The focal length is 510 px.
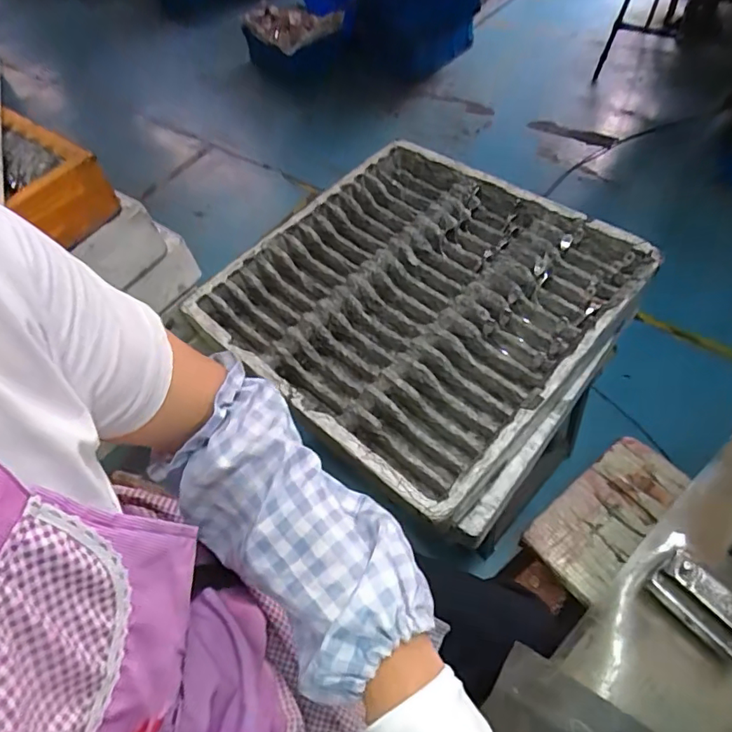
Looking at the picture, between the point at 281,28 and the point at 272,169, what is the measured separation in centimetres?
83.9

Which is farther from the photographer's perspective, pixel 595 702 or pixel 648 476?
pixel 648 476

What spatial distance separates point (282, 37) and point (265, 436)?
2549mm

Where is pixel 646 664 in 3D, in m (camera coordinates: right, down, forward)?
(0.213, 0.226, 0.388)

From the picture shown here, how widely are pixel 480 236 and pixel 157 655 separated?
2.534 ft

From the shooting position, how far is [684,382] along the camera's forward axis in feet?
4.54

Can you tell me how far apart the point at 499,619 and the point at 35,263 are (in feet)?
1.90

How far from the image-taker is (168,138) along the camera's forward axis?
8.442 ft

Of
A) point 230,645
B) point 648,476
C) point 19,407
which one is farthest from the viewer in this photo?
point 648,476

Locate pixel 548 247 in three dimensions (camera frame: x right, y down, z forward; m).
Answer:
(0.291, -0.190, 0.819)

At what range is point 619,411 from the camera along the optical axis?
1.38 metres

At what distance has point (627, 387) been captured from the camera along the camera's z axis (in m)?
1.40

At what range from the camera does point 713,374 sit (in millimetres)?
1394

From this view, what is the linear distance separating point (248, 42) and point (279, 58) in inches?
10.39

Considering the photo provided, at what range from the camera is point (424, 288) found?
0.85 m

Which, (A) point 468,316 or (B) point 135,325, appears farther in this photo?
(A) point 468,316

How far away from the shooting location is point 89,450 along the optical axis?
260 millimetres

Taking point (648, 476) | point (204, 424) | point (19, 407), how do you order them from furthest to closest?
1. point (648, 476)
2. point (204, 424)
3. point (19, 407)

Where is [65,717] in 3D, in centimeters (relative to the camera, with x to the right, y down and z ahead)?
(-13.8, 16.2, 23.6)

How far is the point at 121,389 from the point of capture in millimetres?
297

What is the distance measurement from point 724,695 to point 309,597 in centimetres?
31.0

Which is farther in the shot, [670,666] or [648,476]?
[648,476]

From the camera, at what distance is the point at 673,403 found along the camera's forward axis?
4.491 ft
